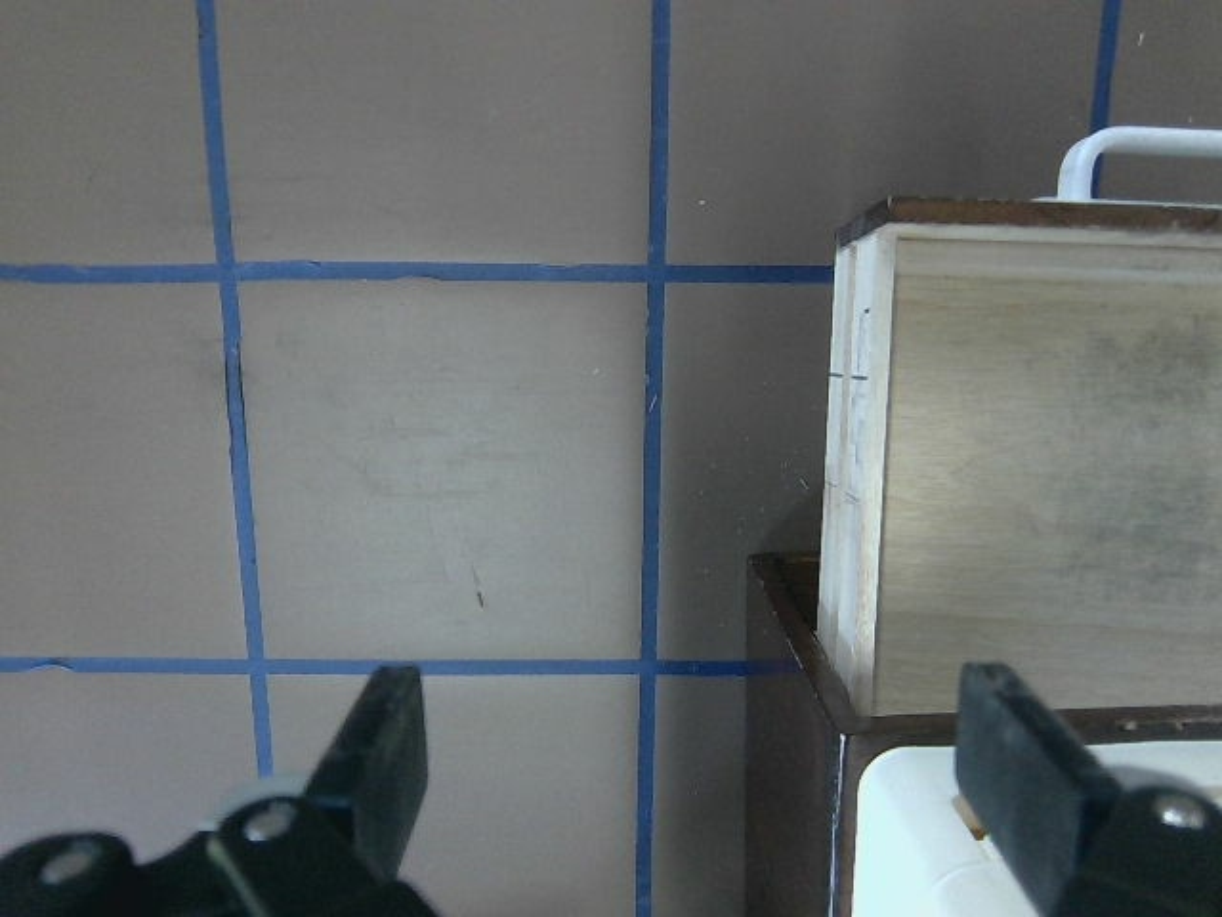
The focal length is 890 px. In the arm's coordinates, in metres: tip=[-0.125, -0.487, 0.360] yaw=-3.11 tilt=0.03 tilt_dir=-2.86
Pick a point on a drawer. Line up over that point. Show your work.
Drawer: at (1033, 476)
Where the gripper would land: (642, 401)
Offset right in the picture ≈ 0.171 m
Offset up in the picture ≈ -0.020 m
Picture right, in the arm's axes = (cos(yaw), sin(yaw)) = (cos(-3.11), sin(-3.11)) = (-1.000, -0.032)
Picture up, in the arm's axes = (-sin(yaw), cos(yaw)) = (0.032, -1.000)
Move = offset right × picture right + offset up × picture up = 0.171 × (-1.000, -0.032) + (-0.020) × (0.032, -1.000) = (-0.172, 0.015) m
Goal = tip + move = (-0.125, -0.487) + (-0.172, 0.015) = (-0.297, -0.472) m
Distance to move = √((-0.172)² + 0.015²) = 0.173 m
Lined up to begin with (within 0.02 m)? 0.173 ≥ 0.02, so no
